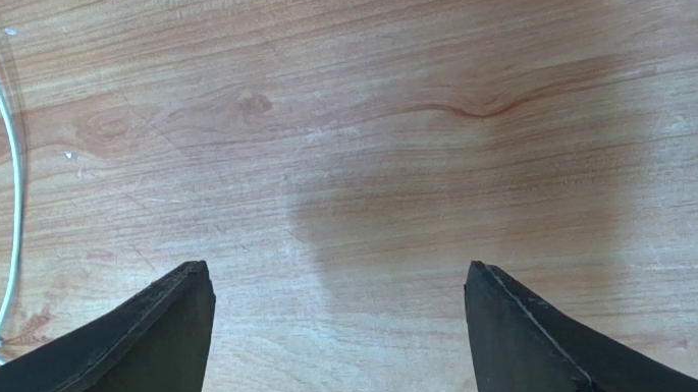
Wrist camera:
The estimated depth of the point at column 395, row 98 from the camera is 16.5 cm.
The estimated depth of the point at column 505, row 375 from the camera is 11.1 cm.
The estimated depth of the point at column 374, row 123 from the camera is 16.8 cm.
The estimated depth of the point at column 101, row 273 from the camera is 20.2 cm.
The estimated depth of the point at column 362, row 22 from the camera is 16.4 cm.
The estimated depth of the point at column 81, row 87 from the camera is 19.1 cm.
